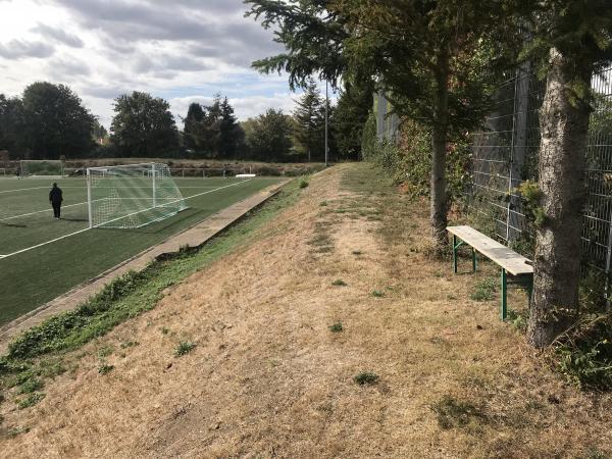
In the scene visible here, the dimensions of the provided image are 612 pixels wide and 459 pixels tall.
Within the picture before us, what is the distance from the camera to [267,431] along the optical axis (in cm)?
360

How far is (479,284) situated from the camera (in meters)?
6.20

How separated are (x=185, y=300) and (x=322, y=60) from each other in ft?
16.3

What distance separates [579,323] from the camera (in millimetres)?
3889

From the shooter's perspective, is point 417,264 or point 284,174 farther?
point 284,174

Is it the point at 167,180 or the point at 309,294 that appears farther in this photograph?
the point at 167,180

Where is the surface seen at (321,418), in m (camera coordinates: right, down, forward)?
(0.11, 1.33, 3.63)

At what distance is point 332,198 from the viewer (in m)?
14.7

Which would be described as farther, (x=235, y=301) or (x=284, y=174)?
(x=284, y=174)

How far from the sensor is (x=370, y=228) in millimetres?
9586

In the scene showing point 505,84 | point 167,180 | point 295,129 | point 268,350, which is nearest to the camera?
point 268,350

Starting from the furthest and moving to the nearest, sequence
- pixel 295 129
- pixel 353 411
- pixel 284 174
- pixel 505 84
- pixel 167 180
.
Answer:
pixel 295 129 → pixel 284 174 → pixel 167 180 → pixel 505 84 → pixel 353 411

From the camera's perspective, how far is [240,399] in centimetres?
418

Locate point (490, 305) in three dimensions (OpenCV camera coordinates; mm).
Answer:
(1934, 798, 5449)

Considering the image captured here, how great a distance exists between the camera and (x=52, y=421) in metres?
5.12

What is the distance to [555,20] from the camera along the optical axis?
10.3 feet

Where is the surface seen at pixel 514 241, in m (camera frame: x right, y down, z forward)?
(2.96, 0.17, 7.35)

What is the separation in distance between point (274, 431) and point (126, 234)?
1430 cm

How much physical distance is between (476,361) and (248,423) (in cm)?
185

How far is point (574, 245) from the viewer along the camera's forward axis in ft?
12.6

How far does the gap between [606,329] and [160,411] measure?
368 cm

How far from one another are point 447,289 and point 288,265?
9.09ft

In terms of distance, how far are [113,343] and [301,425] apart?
14.1ft
